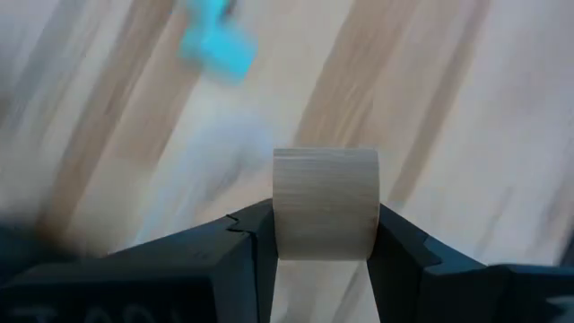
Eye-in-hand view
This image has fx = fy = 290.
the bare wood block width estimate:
0.031 m.
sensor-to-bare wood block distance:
0.086 m.
